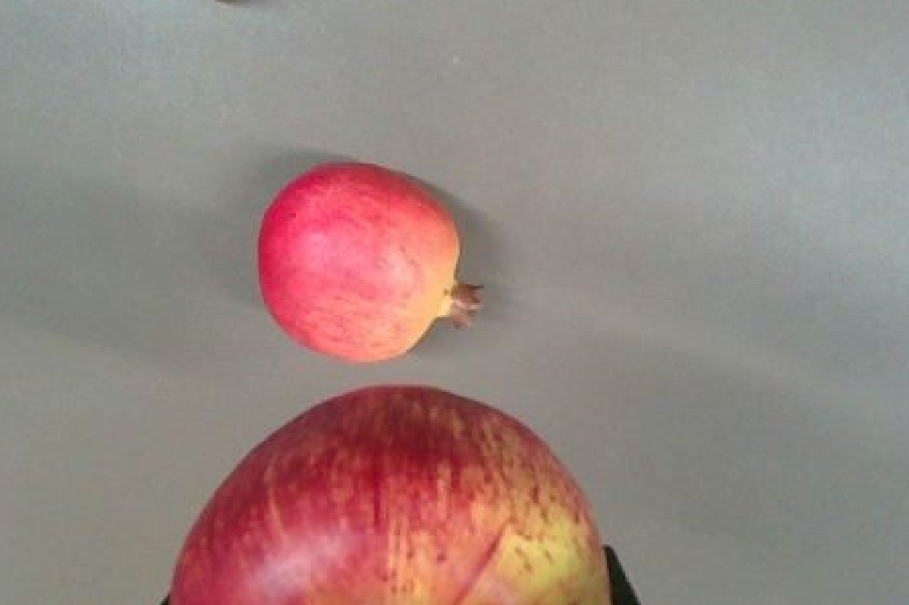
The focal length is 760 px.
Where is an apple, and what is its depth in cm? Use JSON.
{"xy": [388, 598], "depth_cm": 10.7}
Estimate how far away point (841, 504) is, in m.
0.364
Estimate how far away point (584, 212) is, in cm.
33.0
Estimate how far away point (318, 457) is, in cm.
11.7
